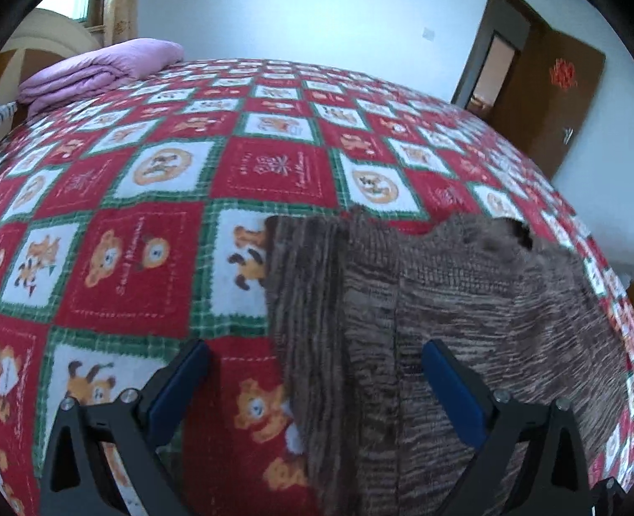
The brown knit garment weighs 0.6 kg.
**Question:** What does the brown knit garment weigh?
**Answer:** The brown knit garment weighs 0.6 kg.

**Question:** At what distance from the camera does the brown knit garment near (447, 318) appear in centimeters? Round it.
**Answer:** 13

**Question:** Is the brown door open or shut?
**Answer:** The brown door is open.

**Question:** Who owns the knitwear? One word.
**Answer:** Unknown

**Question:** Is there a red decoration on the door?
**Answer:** Yes, there is.

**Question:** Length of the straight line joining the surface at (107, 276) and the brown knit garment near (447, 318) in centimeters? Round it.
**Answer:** 20

